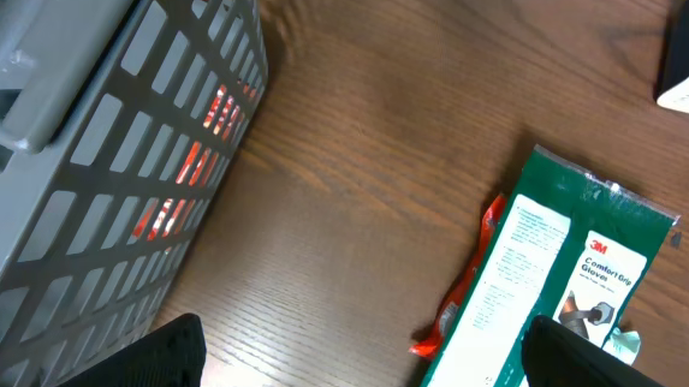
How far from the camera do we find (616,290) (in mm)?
320

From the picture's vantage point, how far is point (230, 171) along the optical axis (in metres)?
0.372

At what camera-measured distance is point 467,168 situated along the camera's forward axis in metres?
0.373

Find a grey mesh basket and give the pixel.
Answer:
(94, 162)

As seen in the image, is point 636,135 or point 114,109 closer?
point 114,109

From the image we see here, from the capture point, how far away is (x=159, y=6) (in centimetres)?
13.9

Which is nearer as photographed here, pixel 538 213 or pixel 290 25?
pixel 538 213

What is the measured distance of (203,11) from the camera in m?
0.170

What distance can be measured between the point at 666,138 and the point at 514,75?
16.8 centimetres

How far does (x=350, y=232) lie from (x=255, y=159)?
113 mm

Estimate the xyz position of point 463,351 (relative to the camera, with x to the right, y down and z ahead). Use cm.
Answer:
(9.9, 13.2, 31.9)

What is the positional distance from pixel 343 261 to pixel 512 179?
0.597ft

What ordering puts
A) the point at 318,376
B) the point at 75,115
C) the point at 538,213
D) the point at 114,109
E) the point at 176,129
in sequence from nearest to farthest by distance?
the point at 75,115 → the point at 114,109 → the point at 176,129 → the point at 538,213 → the point at 318,376

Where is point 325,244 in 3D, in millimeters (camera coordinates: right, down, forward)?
(-18, 48, 368)

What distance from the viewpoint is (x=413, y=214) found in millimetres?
370

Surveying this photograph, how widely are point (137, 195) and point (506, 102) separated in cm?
33.3

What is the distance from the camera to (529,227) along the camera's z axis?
320 mm

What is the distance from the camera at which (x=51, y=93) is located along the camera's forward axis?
0.313 feet
